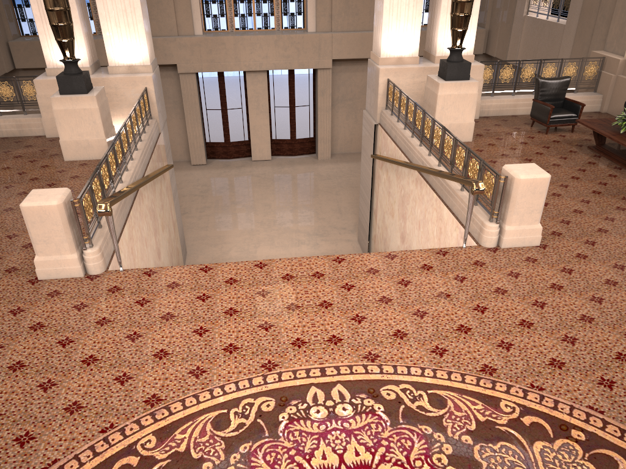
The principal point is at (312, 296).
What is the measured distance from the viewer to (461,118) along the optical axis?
29.1ft

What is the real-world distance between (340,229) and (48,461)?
10208mm

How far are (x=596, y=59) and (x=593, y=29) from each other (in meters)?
1.14

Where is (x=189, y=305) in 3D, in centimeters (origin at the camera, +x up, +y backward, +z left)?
(-8, -503, 116)

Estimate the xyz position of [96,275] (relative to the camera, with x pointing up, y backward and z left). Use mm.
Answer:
(210, -5490, 2209)

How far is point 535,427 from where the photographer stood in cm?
373

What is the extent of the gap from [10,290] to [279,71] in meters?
12.9

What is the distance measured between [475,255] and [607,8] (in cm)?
842

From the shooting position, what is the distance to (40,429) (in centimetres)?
375

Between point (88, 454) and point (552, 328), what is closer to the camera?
point (88, 454)

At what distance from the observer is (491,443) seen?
3.62 m

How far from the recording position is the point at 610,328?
4665 mm

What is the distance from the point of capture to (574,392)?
13.1 feet

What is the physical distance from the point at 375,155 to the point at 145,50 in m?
4.32

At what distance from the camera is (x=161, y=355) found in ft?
14.5

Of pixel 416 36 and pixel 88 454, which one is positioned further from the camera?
pixel 416 36

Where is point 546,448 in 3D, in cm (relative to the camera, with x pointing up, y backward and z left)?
(-101, -358, -155)

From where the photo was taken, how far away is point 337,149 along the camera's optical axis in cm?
1776

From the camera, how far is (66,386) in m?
4.11

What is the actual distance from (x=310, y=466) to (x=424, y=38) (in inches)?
602

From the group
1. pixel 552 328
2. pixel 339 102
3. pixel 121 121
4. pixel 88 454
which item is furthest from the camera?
pixel 339 102

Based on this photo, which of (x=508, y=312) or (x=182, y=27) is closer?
(x=508, y=312)

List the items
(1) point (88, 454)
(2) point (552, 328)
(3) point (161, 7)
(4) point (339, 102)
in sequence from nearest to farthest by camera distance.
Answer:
1. (1) point (88, 454)
2. (2) point (552, 328)
3. (3) point (161, 7)
4. (4) point (339, 102)
